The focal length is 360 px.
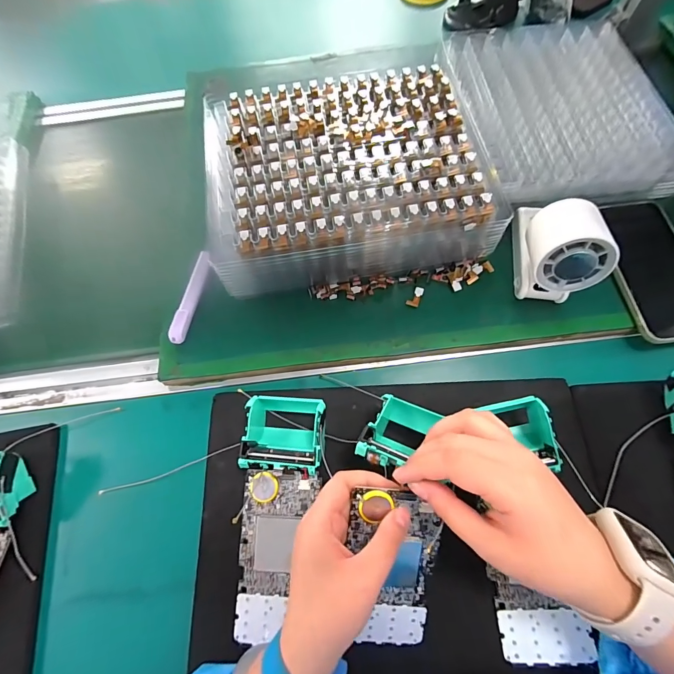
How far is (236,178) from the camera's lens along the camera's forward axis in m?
0.37

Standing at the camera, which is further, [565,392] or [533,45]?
[533,45]

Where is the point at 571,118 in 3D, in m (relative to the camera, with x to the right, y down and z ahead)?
(0.283, -0.263, 0.442)

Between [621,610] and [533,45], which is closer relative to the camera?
[621,610]

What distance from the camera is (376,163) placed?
371 millimetres

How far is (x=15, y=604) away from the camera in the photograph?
303 mm

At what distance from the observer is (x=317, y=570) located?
22.3 centimetres

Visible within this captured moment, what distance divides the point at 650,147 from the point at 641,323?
0.730ft

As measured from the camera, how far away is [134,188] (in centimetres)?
56.8

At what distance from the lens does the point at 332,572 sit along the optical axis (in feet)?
0.73

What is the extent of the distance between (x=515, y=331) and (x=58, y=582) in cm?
48.5

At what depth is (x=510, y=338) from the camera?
1.183 ft

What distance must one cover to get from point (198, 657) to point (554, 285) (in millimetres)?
435

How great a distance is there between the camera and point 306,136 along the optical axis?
38.9cm

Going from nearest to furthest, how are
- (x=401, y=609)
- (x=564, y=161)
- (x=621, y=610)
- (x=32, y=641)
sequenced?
1. (x=621, y=610)
2. (x=401, y=609)
3. (x=32, y=641)
4. (x=564, y=161)

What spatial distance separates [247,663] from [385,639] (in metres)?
0.10

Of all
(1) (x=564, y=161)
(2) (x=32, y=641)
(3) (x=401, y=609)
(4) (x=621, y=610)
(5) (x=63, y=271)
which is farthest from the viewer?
(5) (x=63, y=271)

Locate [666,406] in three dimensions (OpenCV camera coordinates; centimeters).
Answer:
(30.3, 6.4, 33.1)

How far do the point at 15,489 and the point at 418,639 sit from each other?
0.36 m

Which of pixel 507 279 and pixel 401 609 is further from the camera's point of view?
pixel 507 279

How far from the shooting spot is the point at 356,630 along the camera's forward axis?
21.7cm

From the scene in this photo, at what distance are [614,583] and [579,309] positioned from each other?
26.5 cm

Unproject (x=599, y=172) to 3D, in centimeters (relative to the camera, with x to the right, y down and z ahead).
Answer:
(30.0, -18.7, 41.7)
